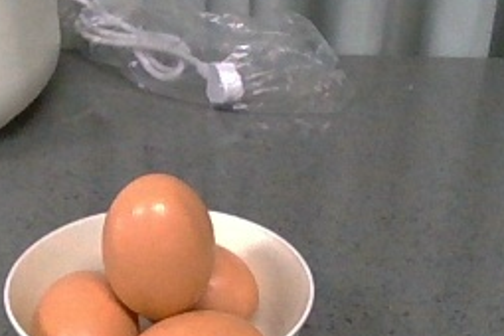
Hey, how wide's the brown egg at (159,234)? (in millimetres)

I'd estimate 41 mm.

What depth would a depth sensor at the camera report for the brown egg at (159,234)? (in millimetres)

282 mm, roughly.

